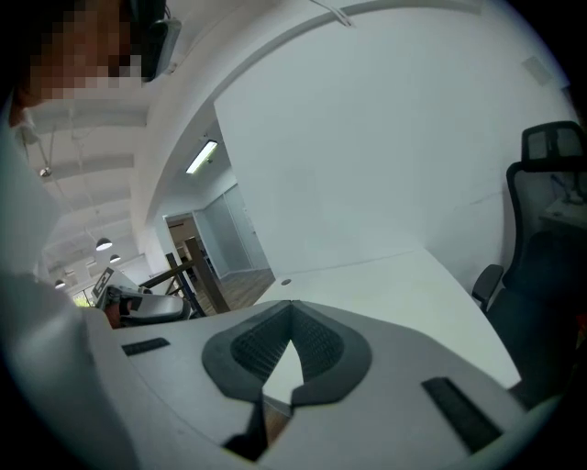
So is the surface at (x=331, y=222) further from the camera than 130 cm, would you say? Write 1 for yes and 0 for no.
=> 0
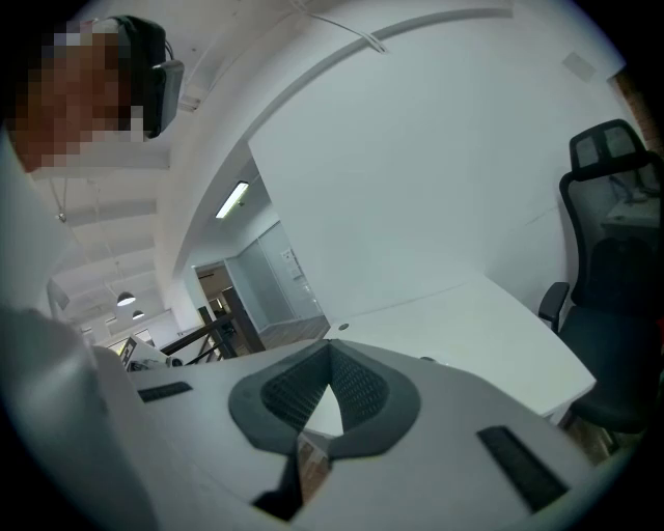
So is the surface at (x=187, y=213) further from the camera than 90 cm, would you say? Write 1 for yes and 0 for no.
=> 1
